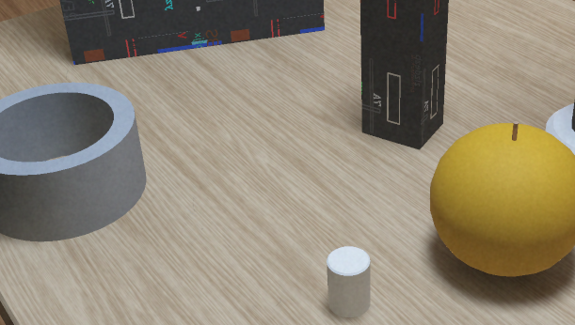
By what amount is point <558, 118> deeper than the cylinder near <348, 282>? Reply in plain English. Around 91 mm, I think.
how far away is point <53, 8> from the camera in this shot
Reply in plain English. That's 787 mm.
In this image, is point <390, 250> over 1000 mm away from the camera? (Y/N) N
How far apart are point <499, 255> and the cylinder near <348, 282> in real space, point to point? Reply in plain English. Roughly 76 mm.
